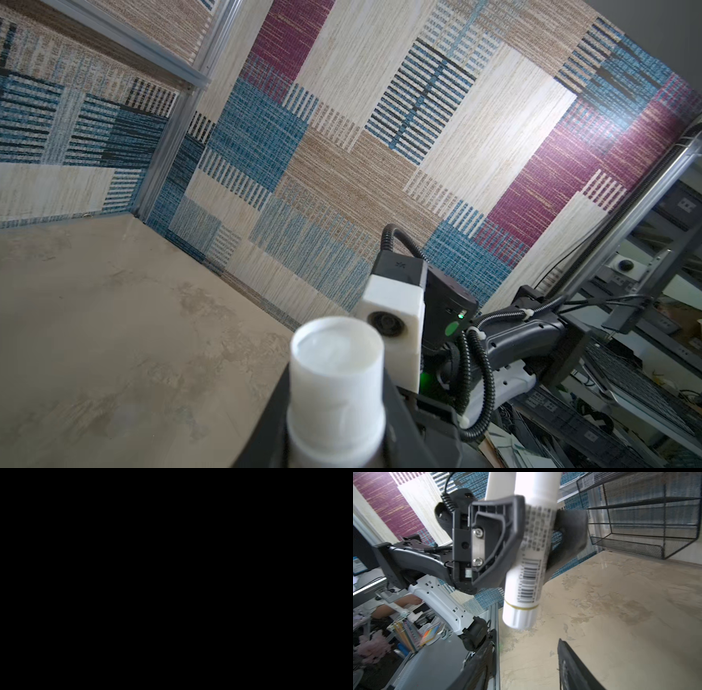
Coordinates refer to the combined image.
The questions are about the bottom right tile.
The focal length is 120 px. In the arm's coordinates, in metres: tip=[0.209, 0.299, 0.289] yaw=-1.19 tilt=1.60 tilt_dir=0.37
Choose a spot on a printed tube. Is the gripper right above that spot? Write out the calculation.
Printed tube: at (530, 562)
Where the gripper would land: (524, 649)
Offset right in the picture ≈ 0.029 m
Offset up in the picture ≈ -0.002 m
Picture right, in the arm's axes = (cos(yaw), sin(yaw)) = (cos(-1.19), sin(-1.19)) = (0.372, -0.928)
Picture up, in the arm's axes = (-sin(yaw), cos(yaw)) = (0.928, 0.372)
Move = offset right × picture right + offset up × picture up = 0.029 × (0.372, -0.928) + (-0.002) × (0.928, 0.372) = (0.009, -0.028) m
Target = tip + move = (0.209, 0.299) + (0.009, -0.028) = (0.218, 0.271) m
Length of the move = √(0.009² + (-0.028)²) = 0.029 m
Lined up (within 0.02 m)? 0.029 ≥ 0.02, so no
